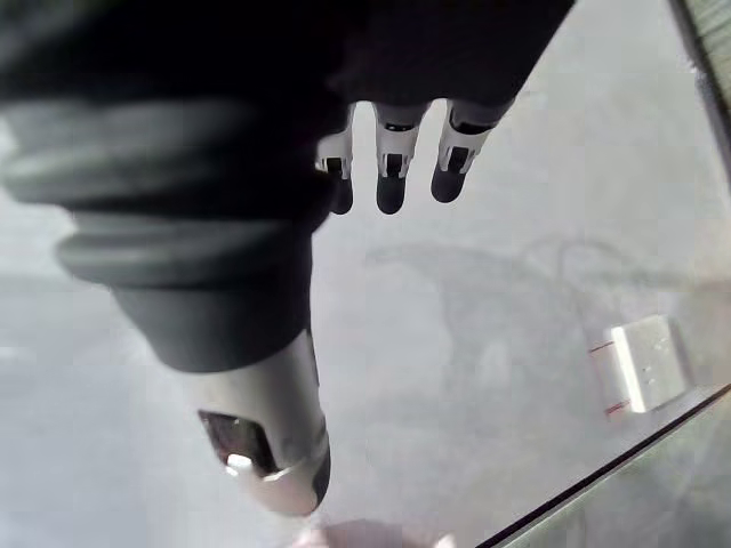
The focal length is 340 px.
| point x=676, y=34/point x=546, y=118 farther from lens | point x=676, y=34 |
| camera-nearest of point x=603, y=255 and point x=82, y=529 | point x=82, y=529 |
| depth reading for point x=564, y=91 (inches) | 15.7 |
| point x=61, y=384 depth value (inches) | 6.4 |
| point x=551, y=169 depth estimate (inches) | 14.1 |
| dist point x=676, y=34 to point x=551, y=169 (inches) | 17.3 |
